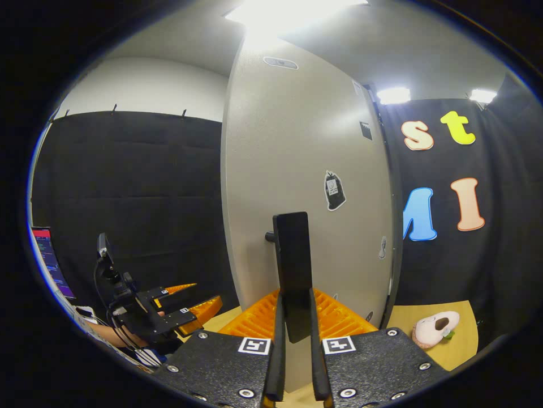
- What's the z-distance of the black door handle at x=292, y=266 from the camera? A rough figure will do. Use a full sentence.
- From the viewpoint of this photo, the black door handle at x=292, y=266 is 0.13 meters away.
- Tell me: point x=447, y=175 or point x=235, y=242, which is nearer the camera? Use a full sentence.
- Comparing point x=447, y=175 and point x=235, y=242, the smaller distance from the camera belongs to point x=235, y=242.
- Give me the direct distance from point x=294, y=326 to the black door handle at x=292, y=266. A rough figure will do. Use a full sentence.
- A straight line from point x=294, y=326 to the black door handle at x=292, y=266 would be 0.07 meters long.
